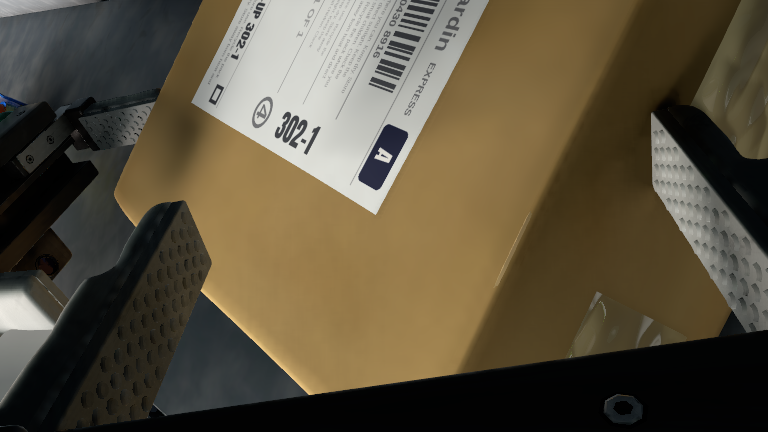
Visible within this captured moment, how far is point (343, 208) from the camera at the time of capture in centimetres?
18.0

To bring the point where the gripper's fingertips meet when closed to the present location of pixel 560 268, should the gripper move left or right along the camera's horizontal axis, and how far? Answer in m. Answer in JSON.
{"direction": "right", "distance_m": 0.032}

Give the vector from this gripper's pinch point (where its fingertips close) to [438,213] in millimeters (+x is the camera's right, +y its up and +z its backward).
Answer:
(5, -5, 9)

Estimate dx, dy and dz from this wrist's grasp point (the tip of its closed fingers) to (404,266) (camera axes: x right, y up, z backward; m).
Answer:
(-0.003, -0.018, 0.006)

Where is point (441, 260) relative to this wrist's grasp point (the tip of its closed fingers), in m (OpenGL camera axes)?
(0.005, -0.016, 0.014)

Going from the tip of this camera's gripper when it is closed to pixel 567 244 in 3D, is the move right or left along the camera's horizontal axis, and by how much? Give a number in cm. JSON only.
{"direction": "right", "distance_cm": 3.3}

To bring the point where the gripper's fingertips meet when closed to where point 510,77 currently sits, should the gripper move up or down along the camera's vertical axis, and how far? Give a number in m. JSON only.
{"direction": "up", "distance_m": 0.026}

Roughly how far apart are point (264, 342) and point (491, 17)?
0.341 ft

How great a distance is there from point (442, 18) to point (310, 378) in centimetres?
9.8

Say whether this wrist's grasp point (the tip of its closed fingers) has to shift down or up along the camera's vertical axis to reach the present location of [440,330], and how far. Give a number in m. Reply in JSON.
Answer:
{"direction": "down", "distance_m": 0.030}

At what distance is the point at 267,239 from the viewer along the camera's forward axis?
20.1 cm

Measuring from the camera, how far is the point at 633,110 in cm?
14.8

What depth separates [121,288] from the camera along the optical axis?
0.450ft

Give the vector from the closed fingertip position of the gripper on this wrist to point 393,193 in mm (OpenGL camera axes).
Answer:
(-5, 0, -4)

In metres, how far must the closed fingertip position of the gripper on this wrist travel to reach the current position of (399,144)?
0.015

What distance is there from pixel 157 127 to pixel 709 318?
220mm

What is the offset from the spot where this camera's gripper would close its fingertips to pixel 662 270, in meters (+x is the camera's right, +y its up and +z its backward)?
(0.066, -0.020, -0.013)

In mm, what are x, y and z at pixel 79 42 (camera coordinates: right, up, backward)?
(-373, 213, -830)

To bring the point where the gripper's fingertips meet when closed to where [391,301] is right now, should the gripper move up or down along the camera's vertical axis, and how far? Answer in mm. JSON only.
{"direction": "down", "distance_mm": 26}

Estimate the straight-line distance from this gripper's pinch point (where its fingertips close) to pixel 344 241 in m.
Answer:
0.024
